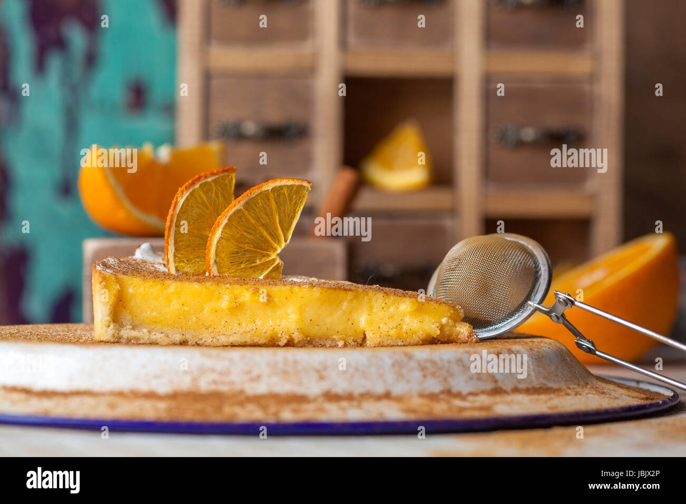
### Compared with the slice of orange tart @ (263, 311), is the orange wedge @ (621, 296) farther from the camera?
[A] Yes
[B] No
A

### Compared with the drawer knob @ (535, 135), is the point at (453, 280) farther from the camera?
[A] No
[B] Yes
A

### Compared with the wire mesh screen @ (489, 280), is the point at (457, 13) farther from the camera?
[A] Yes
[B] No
A

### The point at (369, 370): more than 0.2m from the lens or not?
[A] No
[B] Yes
B

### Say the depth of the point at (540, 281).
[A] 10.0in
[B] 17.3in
B

